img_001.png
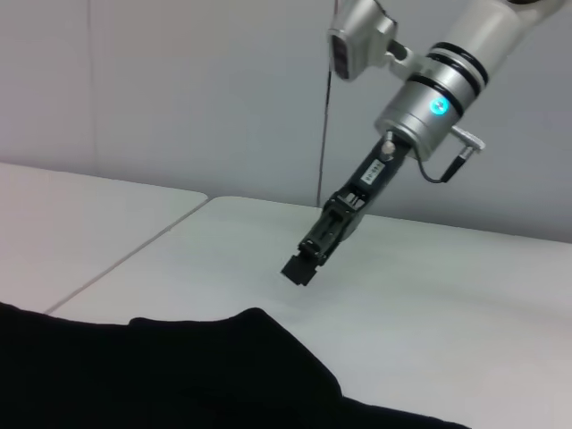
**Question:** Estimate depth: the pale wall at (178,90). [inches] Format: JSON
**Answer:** {"value_in": 33.2}

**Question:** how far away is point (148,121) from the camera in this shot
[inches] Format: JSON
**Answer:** {"value_in": 34.2}

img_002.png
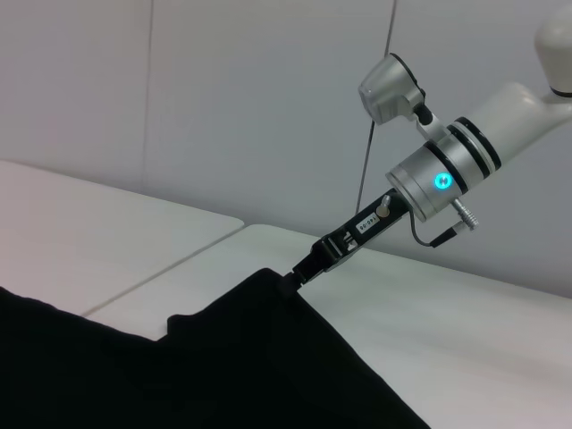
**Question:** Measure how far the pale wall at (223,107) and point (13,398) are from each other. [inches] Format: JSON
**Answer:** {"value_in": 23.0}

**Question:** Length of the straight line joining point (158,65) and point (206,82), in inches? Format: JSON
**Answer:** {"value_in": 3.4}

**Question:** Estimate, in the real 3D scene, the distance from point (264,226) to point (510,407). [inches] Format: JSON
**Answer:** {"value_in": 18.8}

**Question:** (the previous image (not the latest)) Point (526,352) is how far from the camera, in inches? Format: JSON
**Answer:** {"value_in": 18.7}

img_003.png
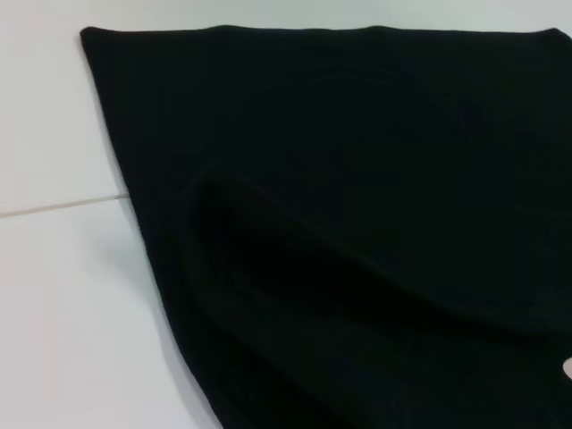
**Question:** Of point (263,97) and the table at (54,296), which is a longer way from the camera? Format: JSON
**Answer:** {"value": "point (263,97)"}

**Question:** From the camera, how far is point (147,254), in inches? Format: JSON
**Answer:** {"value_in": 11.1}

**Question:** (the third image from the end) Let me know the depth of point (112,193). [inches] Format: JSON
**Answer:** {"value_in": 32.2}

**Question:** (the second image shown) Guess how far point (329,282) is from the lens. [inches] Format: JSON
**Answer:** {"value_in": 26.4}

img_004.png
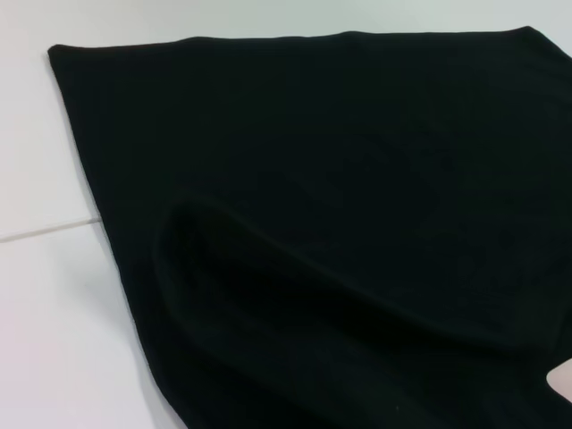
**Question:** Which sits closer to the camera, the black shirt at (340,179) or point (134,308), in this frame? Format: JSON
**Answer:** {"value": "point (134,308)"}

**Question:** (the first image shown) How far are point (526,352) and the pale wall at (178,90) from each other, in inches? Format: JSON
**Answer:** {"value_in": 23.9}

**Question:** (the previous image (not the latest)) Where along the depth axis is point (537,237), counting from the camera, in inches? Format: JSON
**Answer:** {"value_in": 13.7}

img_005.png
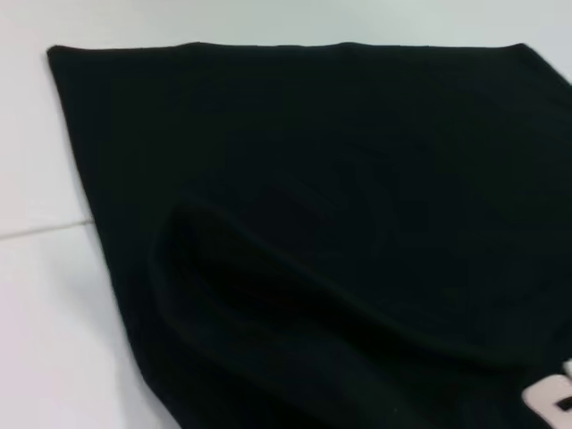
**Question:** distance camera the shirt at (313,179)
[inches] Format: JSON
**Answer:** {"value_in": 14.7}

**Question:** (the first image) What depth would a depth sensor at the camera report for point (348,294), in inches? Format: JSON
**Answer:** {"value_in": 22.1}

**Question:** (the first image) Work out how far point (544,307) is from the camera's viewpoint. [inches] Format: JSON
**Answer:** {"value_in": 21.9}

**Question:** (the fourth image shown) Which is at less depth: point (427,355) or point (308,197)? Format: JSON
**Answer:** {"value": "point (427,355)"}

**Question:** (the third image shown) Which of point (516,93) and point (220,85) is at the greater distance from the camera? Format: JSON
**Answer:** {"value": "point (516,93)"}

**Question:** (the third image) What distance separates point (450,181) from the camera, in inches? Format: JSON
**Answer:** {"value_in": 14.8}

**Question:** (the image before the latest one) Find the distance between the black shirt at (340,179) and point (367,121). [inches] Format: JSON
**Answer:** {"value_in": 3.1}

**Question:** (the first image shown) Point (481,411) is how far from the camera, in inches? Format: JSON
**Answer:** {"value_in": 15.7}

